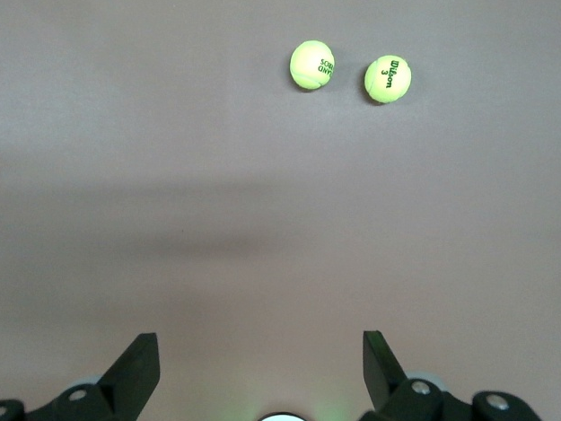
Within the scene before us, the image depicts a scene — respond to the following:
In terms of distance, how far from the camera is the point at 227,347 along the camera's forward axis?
680mm

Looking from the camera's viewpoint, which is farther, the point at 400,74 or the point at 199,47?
the point at 199,47

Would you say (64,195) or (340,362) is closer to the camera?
(64,195)

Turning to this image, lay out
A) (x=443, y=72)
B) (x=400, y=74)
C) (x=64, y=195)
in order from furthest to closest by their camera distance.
(x=64, y=195)
(x=443, y=72)
(x=400, y=74)

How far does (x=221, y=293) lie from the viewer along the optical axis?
65.5 cm

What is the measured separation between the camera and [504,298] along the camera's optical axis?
636 millimetres

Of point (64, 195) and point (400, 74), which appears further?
point (64, 195)

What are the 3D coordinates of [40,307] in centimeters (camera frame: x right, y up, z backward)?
(-46.7, -18.9, -67.5)

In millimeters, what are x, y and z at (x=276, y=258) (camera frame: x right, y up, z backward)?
(-8, -89, -636)

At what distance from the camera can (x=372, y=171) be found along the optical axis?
59.5 cm

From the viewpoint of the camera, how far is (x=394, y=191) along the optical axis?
0.601m

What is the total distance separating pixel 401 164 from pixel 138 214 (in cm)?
47.2

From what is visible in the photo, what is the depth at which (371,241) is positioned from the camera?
2.040ft

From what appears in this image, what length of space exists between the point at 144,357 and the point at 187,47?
21.46 inches

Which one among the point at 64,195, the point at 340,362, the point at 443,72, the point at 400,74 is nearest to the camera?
the point at 400,74

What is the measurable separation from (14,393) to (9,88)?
0.607 m

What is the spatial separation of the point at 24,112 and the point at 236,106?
365 millimetres

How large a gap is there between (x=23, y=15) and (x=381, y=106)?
0.597 meters

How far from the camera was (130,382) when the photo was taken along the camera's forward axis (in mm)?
123

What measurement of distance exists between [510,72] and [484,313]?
1.403ft

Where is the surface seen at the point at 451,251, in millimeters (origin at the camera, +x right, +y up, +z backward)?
(309, -75, -620)

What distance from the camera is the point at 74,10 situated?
558 mm

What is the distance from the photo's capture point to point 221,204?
2.026 ft
